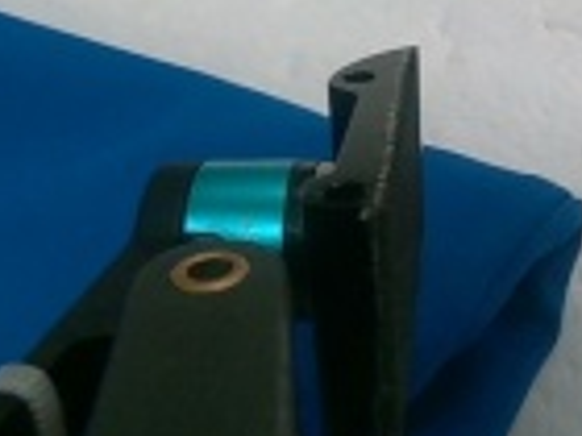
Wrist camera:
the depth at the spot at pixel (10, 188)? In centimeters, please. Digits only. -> 16.0
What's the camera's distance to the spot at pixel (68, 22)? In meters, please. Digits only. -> 0.185
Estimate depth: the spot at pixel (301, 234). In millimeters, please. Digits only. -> 82
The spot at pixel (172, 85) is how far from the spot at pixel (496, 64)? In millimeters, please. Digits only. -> 56
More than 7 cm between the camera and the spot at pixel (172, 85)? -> yes
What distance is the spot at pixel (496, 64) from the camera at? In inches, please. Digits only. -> 6.1
